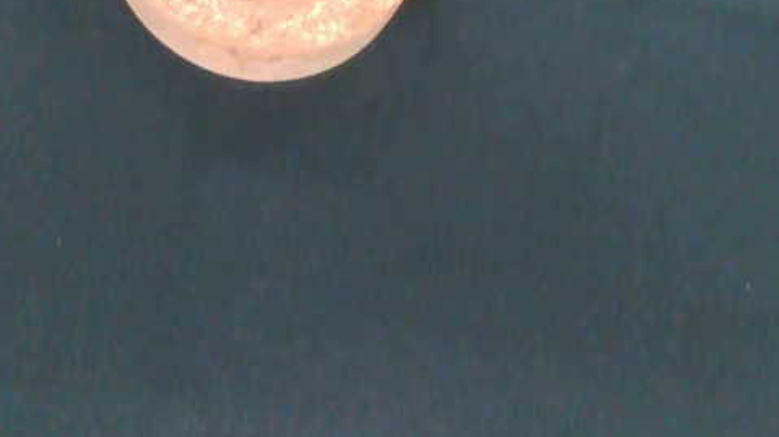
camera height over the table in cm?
~24.7 centimeters
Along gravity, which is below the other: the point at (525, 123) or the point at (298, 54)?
the point at (525, 123)
